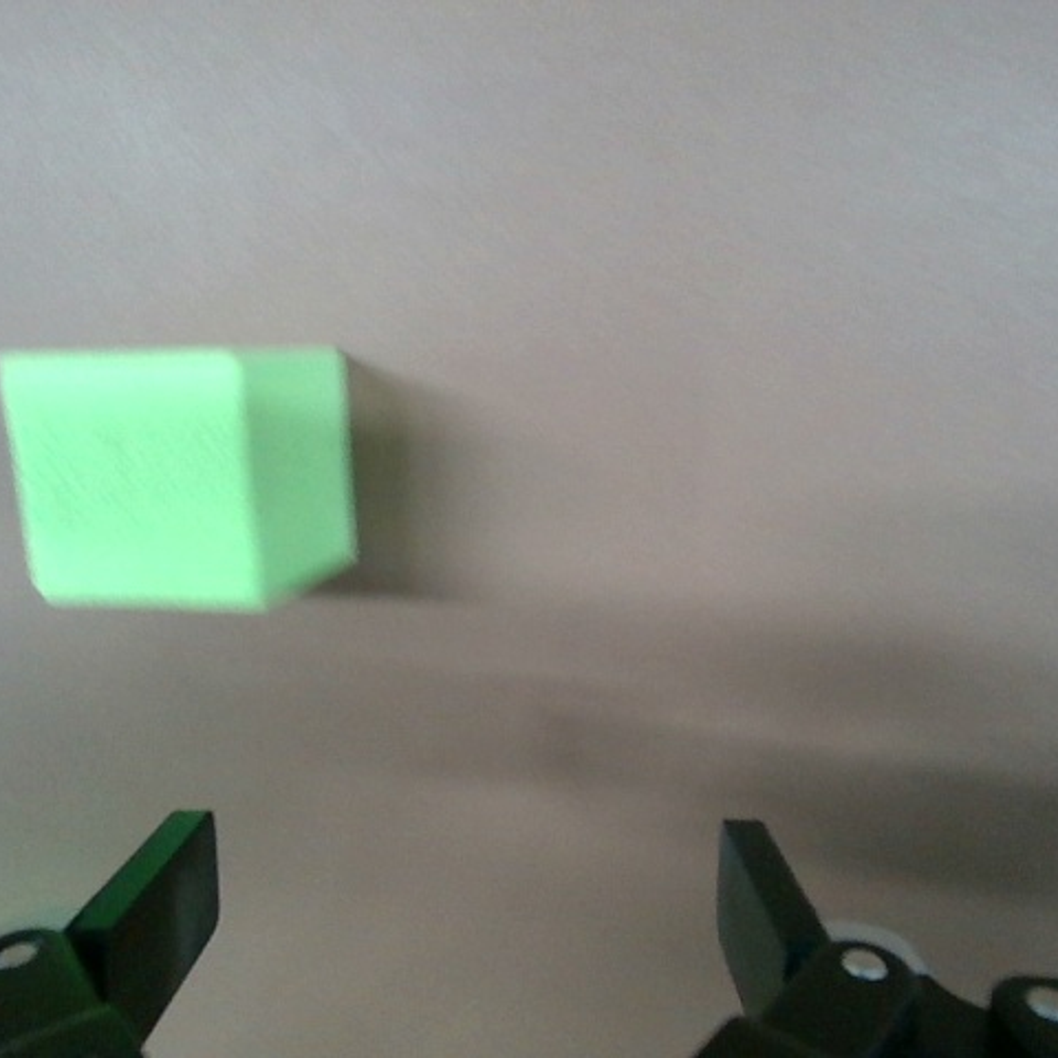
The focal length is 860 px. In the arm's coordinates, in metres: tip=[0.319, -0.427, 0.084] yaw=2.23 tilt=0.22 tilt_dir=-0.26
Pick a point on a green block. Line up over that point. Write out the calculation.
Green block: at (179, 472)
Going straight down, the gripper lands at: (543, 678)
Error right in the image ~ -0.073 m
Error up in the image ~ 0.071 m
Image right, in the arm's axes = (cos(yaw), sin(yaw)) = (cos(2.23), sin(2.23)) = (-0.612, 0.790)
Image up, in the arm's axes = (-sin(yaw), cos(yaw)) = (-0.790, -0.612)
Move = error right * image right + error up * image up = -0.073 * (-0.612, 0.790) + 0.071 * (-0.790, -0.612) = (-0.011, -0.101) m
Target = tip + move = (0.319, -0.427) + (-0.011, -0.101) = (0.308, -0.528) m
Distance to move = sqrt((-0.011)**2 + (-0.101)**2) = 0.102 m
Lined up to begin with (within 0.02 m)? 0.102 >= 0.02, so no
